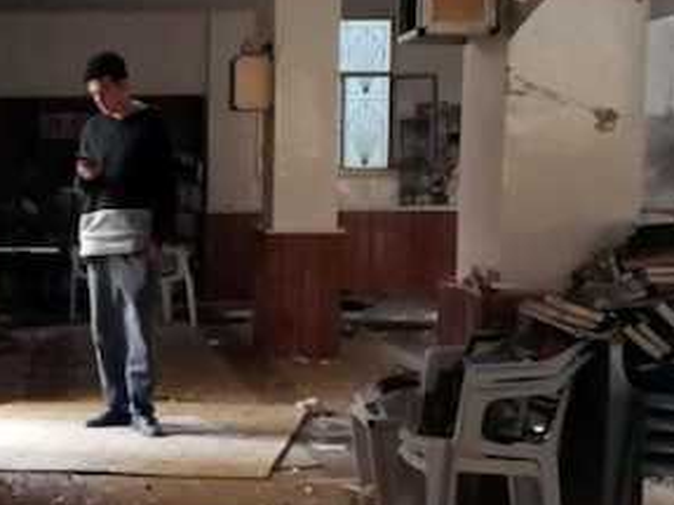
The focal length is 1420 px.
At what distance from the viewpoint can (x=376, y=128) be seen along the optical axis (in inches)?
484

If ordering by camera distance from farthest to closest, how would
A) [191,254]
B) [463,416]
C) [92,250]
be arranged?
[191,254] > [92,250] > [463,416]

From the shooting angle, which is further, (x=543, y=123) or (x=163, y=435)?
(x=163, y=435)

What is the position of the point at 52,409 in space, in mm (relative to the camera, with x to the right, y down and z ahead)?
(-1316, 729, 6454)

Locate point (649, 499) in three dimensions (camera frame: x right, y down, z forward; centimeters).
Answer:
(106, 86, 505)

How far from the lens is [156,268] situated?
598cm

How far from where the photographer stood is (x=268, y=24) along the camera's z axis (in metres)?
8.38

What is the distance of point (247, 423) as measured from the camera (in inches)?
242

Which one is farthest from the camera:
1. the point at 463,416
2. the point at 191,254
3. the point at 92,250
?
the point at 191,254

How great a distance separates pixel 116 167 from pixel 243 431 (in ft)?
4.03

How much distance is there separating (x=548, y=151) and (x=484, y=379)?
0.90m

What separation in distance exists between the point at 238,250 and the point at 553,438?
813 centimetres

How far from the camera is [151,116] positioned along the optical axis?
591 cm

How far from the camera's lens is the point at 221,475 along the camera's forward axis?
507cm

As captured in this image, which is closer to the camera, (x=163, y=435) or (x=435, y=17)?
(x=435, y=17)

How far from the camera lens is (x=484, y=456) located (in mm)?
3744

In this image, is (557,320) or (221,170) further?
(221,170)

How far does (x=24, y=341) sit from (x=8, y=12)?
3642 mm

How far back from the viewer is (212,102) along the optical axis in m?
11.9

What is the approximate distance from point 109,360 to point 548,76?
2.52 meters

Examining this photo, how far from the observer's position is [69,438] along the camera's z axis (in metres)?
5.72

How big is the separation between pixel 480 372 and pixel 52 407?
3.30 meters

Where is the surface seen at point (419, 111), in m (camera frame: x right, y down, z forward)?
(0.67, -1.18, 12.34)
